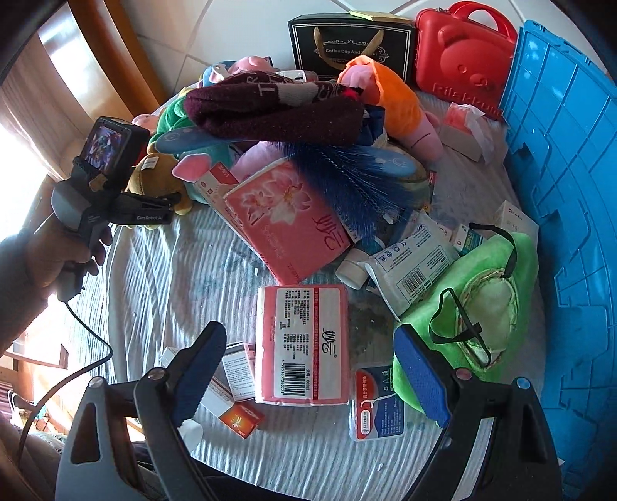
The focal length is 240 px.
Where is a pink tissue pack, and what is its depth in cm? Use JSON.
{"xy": [302, 342], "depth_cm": 20.2}
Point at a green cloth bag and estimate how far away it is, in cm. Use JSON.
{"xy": [477, 307], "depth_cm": 17.7}
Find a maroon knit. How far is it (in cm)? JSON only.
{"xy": [269, 111], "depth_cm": 17.6}
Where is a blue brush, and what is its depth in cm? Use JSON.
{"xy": [347, 173], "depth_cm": 20.1}
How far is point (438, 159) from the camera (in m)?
0.302
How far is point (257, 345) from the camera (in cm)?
20.8
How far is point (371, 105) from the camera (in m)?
0.209
